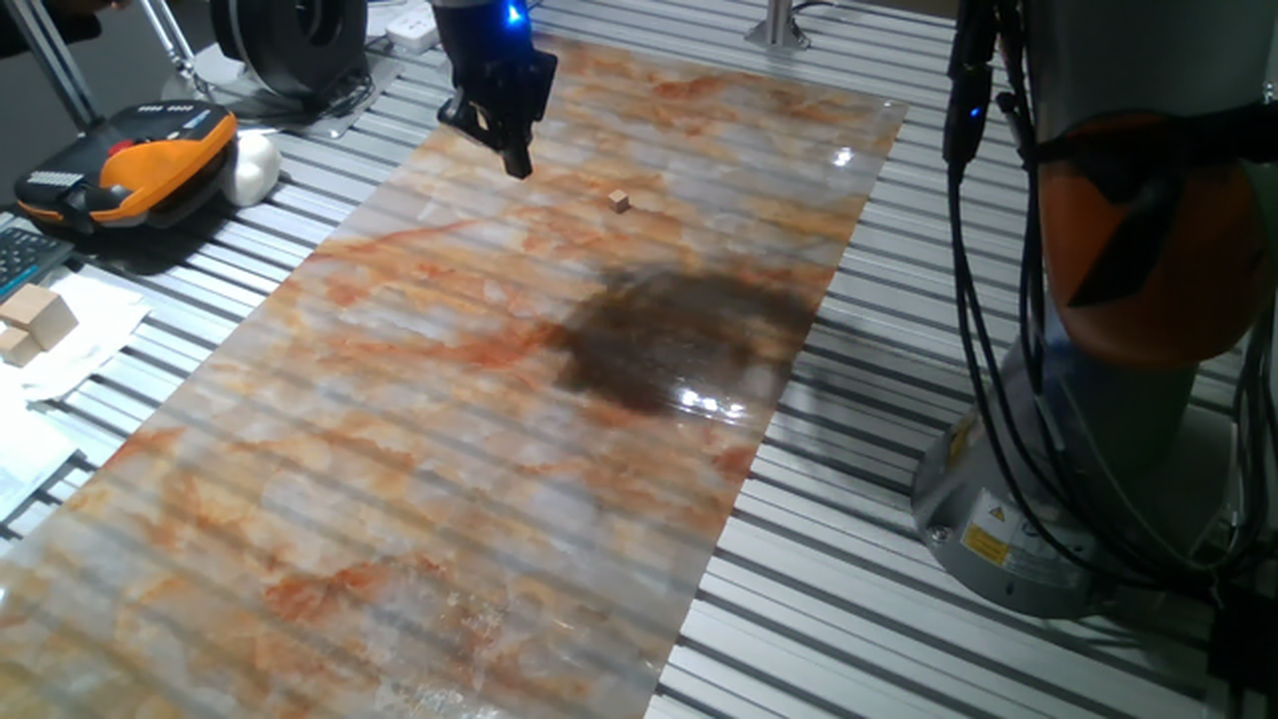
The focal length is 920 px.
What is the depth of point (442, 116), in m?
0.759
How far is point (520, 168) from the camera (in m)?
0.832
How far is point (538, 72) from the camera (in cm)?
81.3
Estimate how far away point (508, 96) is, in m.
0.778
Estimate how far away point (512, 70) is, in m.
0.776
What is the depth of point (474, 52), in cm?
72.8
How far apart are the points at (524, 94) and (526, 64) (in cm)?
2.6
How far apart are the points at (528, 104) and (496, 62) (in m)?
0.051
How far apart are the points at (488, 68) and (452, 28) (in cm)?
4.7
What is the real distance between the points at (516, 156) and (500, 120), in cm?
4.2
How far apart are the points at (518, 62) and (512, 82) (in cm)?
1.9
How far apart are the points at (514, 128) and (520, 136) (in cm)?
0.9
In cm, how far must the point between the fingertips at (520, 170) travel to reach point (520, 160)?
2.1
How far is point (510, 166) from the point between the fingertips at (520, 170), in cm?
2.3
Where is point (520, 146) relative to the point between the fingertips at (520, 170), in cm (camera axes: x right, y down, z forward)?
0.2, -1.8, -1.8
